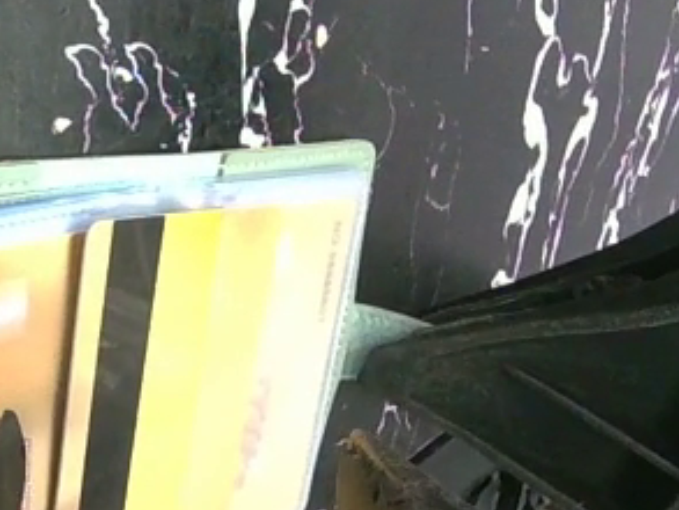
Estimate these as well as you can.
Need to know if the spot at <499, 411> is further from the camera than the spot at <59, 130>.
yes
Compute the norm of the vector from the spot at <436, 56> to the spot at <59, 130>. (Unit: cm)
12.4
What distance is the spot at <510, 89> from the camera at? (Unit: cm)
28.9
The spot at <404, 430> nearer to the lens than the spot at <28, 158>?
no
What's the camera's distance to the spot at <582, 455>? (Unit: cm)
23.2
